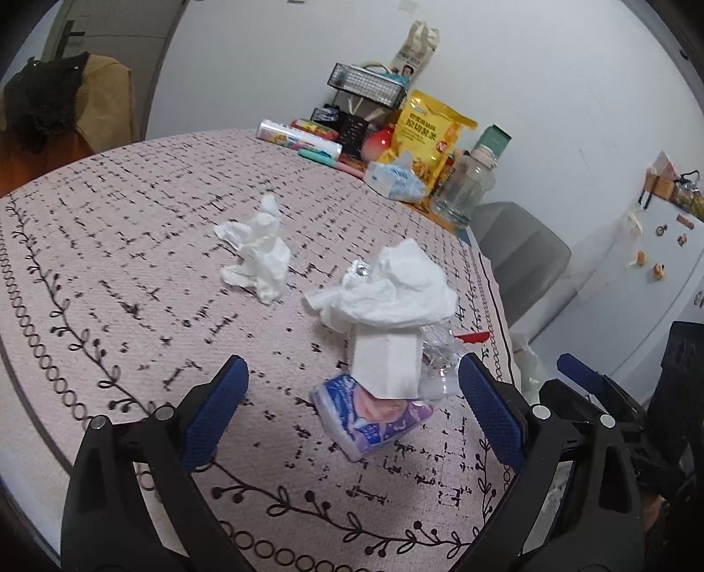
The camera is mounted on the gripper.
Which is nearer to the camera, would you say: the purple tissue packet located at [374, 418] or the tabletop located at [132, 229]?
Answer: The purple tissue packet
What's the camera's distance to the crumpled tissue located at [387, 286]?
Answer: 5.8 inches
The surface at [168, 267] and the surface at [370, 441]: which is further from the camera?
Answer: The surface at [168, 267]
Depth-wise, the surface at [390, 120] or the surface at [290, 260]: which comes first?
Answer: The surface at [290, 260]
Distance between the crumpled tissue located at [387, 286] and the tabletop located at [132, 229] please
Answer: 9.0 inches
Camera distance of the surface at [361, 251]?
Answer: 13.0 inches
